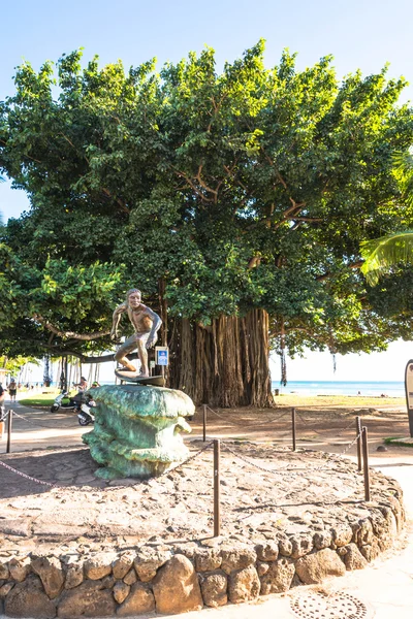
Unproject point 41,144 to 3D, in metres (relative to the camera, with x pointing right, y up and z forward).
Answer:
(-4.84, 4.84, 13.30)

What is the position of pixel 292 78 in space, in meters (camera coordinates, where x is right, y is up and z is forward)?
(2.76, 7.39, 14.48)

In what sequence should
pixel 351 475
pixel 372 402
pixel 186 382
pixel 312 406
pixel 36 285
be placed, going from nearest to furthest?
1. pixel 351 475
2. pixel 36 285
3. pixel 186 382
4. pixel 312 406
5. pixel 372 402

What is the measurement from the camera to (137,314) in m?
6.49

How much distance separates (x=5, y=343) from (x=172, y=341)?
18.7ft

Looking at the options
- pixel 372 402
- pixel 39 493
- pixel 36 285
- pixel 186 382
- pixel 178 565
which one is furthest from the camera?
pixel 372 402

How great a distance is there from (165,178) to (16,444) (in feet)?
27.0

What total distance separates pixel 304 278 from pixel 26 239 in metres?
8.79

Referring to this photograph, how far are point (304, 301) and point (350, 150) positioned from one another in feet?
15.1

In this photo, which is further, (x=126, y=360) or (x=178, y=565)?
(x=126, y=360)

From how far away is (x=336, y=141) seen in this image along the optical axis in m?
13.1

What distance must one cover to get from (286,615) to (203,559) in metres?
0.68

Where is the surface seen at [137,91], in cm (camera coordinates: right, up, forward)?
(-224, 711, 1473)

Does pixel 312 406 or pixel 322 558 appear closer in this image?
pixel 322 558

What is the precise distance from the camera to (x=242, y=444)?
821cm

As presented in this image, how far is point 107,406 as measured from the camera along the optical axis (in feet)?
19.6

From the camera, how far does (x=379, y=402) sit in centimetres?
2369

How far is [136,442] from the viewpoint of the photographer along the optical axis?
552 centimetres

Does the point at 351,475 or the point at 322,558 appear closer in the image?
the point at 322,558

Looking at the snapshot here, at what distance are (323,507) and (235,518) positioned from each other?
965 millimetres

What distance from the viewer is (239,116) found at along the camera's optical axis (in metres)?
12.6

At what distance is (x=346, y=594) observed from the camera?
3.42 meters

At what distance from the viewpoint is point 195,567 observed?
11.1 feet
